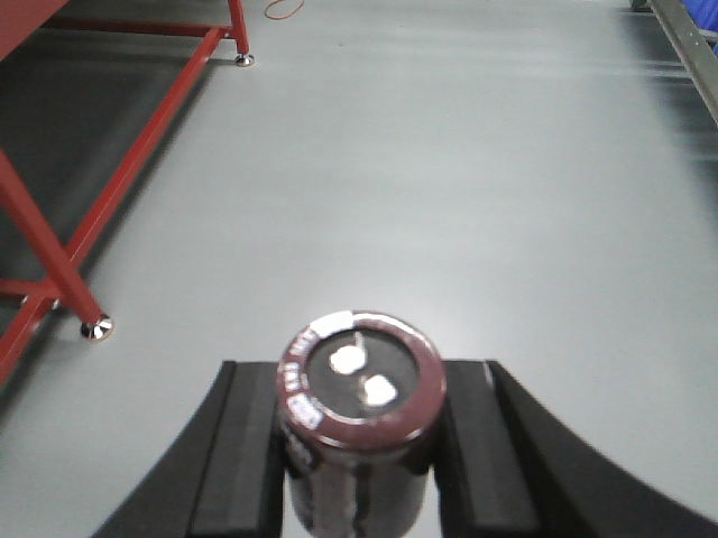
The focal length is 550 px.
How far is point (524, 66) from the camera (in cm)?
233.9
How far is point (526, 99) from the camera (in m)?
2.153
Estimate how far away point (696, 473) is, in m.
1.170
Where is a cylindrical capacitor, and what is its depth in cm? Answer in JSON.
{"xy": [360, 376], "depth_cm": 11.0}
